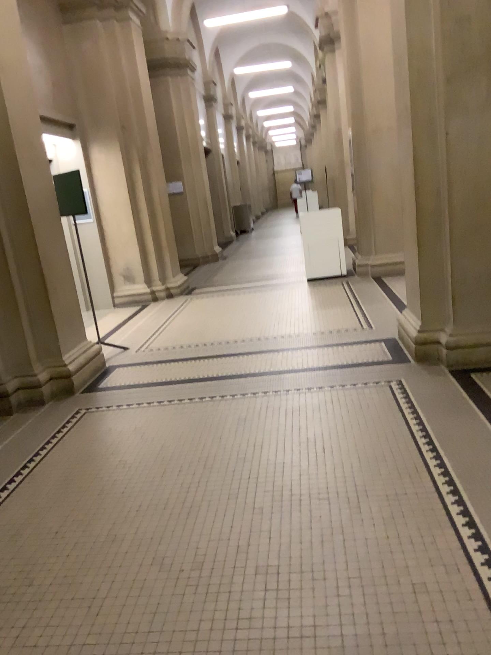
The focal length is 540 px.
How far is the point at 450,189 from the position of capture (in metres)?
3.71

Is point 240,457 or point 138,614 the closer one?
point 138,614

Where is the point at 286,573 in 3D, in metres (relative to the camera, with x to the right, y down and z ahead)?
(0.15, 0.94, 2.06)

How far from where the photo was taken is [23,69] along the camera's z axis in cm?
408

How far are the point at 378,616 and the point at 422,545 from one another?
0.41 metres

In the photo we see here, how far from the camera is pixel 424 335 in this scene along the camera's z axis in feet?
13.8

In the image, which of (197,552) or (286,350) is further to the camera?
(286,350)

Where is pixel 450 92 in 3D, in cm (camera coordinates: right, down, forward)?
(136, -155, 360)

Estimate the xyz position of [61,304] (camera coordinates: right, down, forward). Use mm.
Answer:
(-1578, -180, 4605)

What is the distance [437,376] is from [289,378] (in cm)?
106

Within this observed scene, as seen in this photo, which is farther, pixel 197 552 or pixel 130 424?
pixel 130 424

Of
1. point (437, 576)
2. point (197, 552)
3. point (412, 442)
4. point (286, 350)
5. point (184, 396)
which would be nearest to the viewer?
point (437, 576)

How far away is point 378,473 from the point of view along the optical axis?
265 centimetres

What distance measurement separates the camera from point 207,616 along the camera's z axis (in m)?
1.90

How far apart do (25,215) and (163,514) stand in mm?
2795

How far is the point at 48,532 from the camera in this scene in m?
2.54

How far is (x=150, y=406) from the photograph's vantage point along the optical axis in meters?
3.93

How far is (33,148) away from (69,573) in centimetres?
328

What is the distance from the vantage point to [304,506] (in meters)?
2.47

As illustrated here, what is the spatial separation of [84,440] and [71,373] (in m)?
1.10

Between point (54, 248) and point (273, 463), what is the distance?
9.11ft

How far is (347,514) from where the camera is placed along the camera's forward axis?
2365 mm

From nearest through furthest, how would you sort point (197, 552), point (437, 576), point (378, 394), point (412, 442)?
point (437, 576) < point (197, 552) < point (412, 442) < point (378, 394)
